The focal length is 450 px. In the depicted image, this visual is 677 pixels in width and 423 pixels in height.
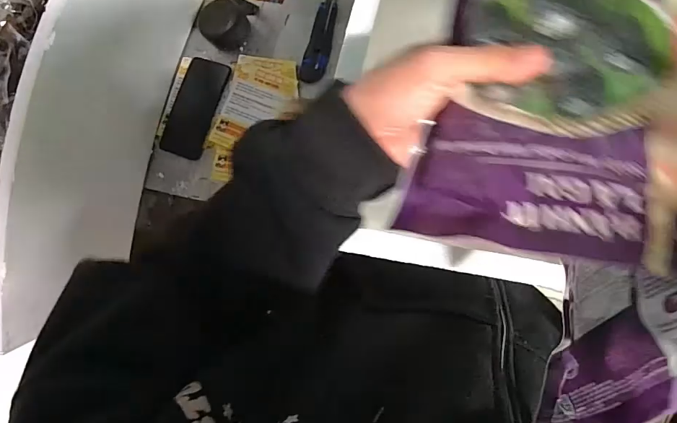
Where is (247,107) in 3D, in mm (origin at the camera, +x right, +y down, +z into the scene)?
(-145, -164, 676)

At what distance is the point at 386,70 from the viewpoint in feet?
0.784

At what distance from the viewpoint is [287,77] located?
2.192 ft

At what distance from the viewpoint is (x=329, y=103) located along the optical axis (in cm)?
25.6

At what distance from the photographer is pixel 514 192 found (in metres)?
0.218

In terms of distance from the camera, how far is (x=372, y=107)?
0.242m

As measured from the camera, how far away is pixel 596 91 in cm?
19.1

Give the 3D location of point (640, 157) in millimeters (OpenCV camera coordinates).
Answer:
(144, -31, 179)

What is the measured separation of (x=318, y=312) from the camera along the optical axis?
0.322 metres

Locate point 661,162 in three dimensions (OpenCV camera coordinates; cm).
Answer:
(15.2, -2.8, 17.2)

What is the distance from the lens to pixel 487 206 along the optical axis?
0.228 meters

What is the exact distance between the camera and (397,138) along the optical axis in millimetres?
252
